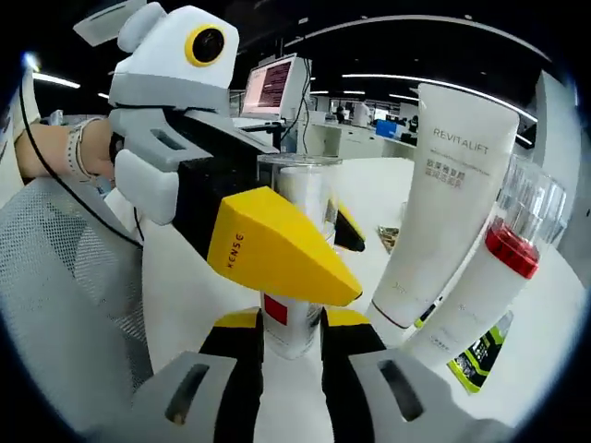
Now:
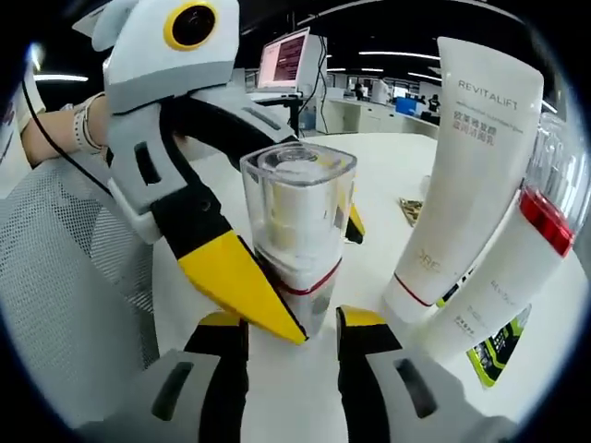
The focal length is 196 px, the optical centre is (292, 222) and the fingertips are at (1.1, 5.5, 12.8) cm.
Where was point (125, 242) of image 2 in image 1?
[108, 263]
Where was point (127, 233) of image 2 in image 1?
[110, 255]
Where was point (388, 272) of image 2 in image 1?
[366, 300]
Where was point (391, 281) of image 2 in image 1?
[369, 307]
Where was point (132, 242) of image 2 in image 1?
[115, 265]
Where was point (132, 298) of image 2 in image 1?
[117, 320]
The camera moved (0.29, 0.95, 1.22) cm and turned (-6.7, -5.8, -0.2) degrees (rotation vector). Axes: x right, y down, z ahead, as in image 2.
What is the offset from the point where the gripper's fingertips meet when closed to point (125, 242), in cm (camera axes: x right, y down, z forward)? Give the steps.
Same point in image 1: (108, 263)
Lens distortion: too large to triangulate
Estimated depth ~ 17.8 cm
Right of the camera ~ -21.0 cm
Down from the camera ~ 2.5 cm
Offset = (right, down, depth) - fingertips = (-21.0, 2.5, 17.8) - (1.1, 5.5, 12.8) = (-22.1, -3.0, 5.0) cm
Between the fingers? no
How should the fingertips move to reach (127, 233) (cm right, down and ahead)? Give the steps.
Same point in image 1: (110, 255)
Lens distortion: too large to triangulate
Estimated depth ~ 18.8 cm
Right of the camera ~ -21.5 cm
Down from the camera ~ 1.5 cm
Offset = (right, down, depth) - fingertips = (-21.5, 1.5, 18.8) - (1.1, 5.5, 12.8) = (-22.6, -4.0, 6.0) cm
Between the fingers? no
